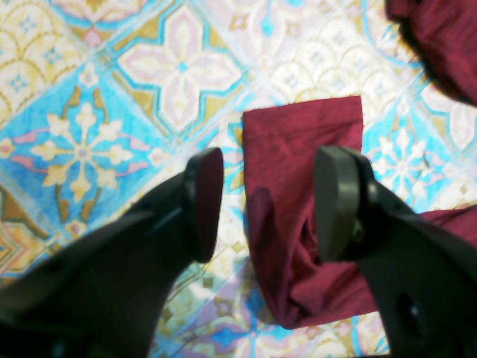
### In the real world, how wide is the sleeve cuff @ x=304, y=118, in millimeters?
23

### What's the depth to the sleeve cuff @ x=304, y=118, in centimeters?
21.5

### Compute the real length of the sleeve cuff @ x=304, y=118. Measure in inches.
3.9

